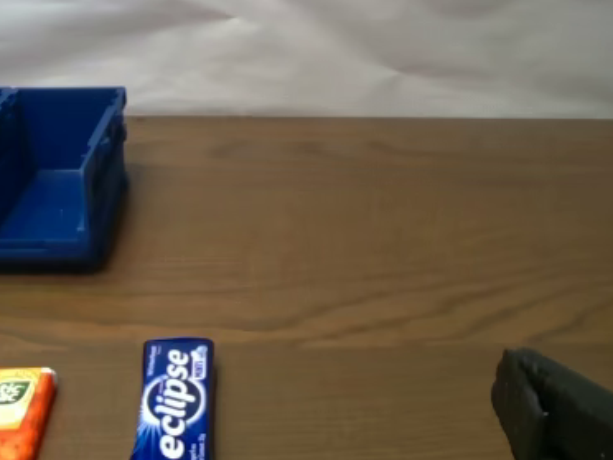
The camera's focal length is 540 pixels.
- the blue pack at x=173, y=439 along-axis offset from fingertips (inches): 3.5
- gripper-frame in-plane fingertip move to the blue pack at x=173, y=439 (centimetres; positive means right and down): [-3.7, 14.7]
